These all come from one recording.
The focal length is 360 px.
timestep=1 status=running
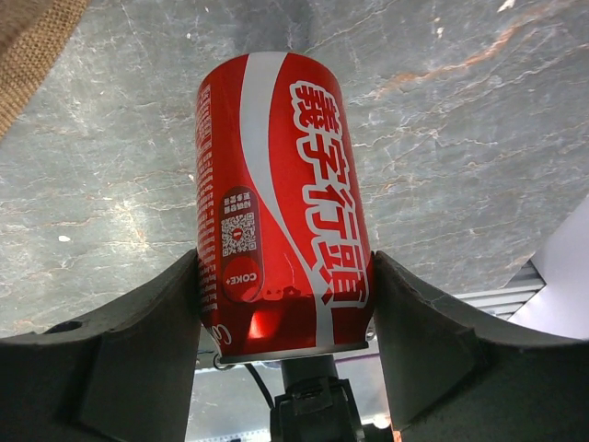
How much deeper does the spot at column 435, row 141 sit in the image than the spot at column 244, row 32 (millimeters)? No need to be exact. 76
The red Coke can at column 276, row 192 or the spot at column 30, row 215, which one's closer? red Coke can at column 276, row 192
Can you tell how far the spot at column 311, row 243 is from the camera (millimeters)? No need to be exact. 114
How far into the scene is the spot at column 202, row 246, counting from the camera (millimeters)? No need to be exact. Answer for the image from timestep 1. 130
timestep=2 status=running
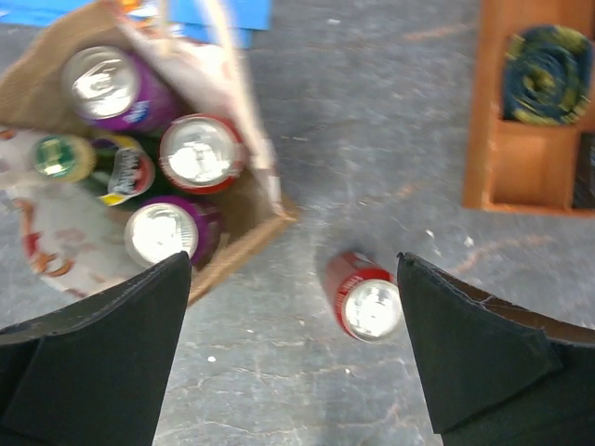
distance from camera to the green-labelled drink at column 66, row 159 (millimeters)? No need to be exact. 209
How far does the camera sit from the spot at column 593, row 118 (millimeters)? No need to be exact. 369
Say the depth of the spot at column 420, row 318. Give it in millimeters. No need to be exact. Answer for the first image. 89
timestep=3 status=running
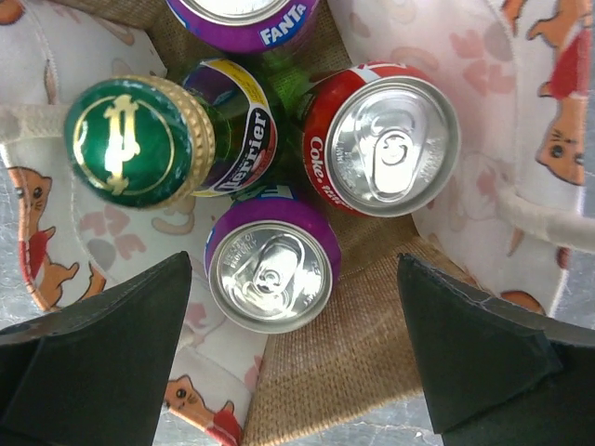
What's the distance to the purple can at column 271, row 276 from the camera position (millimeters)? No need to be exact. 153
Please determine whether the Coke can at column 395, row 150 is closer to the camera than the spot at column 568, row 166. No.
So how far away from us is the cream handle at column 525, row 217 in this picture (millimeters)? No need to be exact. 123
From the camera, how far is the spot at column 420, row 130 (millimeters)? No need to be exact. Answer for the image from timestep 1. 249
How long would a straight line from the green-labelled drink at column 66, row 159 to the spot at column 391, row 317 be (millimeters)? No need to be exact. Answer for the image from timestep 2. 260
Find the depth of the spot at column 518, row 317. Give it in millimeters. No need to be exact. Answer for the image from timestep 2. 85
